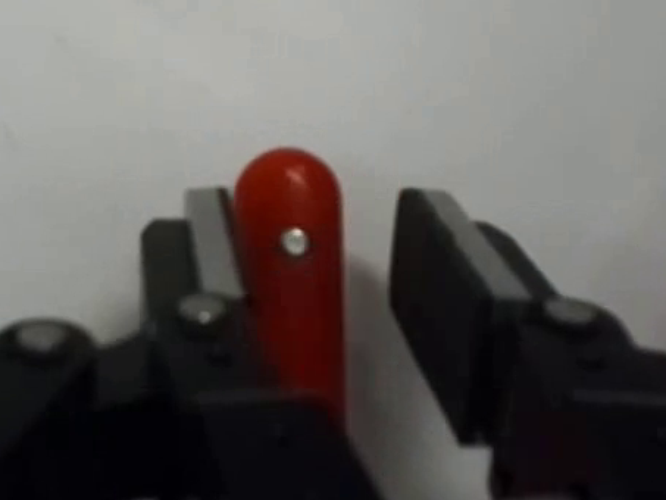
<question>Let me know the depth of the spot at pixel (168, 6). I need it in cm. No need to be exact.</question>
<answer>20</answer>
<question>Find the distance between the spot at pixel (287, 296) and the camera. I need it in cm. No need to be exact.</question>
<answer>17</answer>
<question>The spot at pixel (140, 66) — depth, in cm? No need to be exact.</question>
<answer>19</answer>
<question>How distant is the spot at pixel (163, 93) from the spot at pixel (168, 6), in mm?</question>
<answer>17</answer>
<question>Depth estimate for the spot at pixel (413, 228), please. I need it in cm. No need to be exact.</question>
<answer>17</answer>
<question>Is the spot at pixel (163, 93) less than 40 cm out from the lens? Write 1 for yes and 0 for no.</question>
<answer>1</answer>
